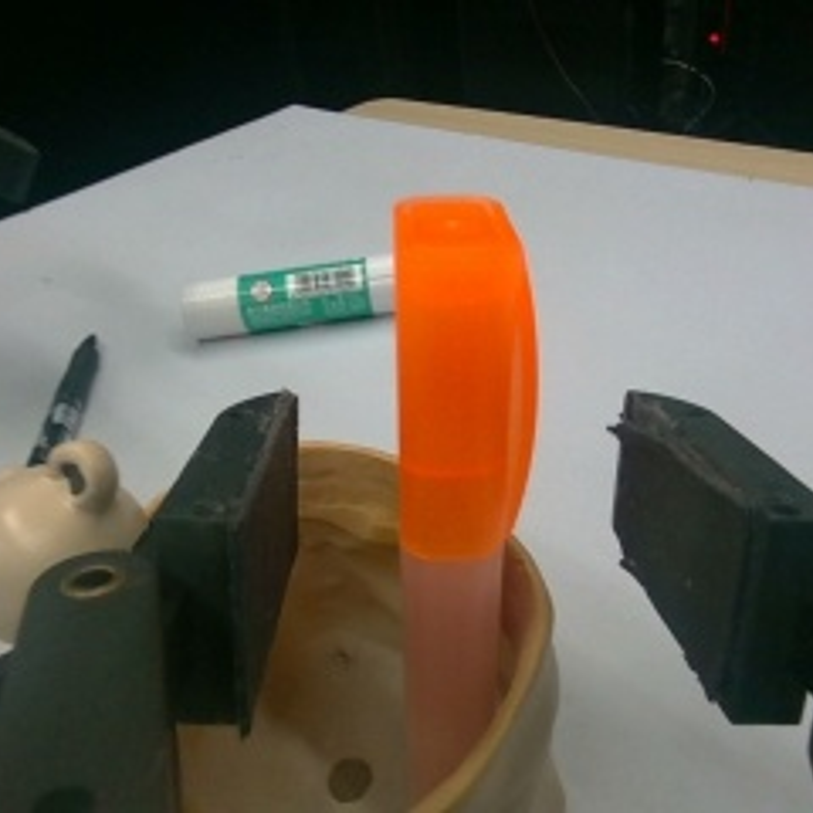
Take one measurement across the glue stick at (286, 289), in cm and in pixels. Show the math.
True span ≈ 2.6 cm
Opposite edges: (284, 268), (292, 328)
Span in pixels = sqrt((292 - 284)^2 + (328 - 268)^2) = 61 px
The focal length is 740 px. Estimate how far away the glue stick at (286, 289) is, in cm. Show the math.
Distance from the camera = focal length * true span / span in pixels = 740 * 2.6 / 61 = 31.5 cm
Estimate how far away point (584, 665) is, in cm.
17.7
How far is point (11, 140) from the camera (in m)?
0.295
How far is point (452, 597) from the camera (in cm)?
8.8
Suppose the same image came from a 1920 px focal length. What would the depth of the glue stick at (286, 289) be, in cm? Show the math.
Distance from the camera = focal length * true span / span in pixels = 1920 * 2.6 / 61 = 81.8 cm
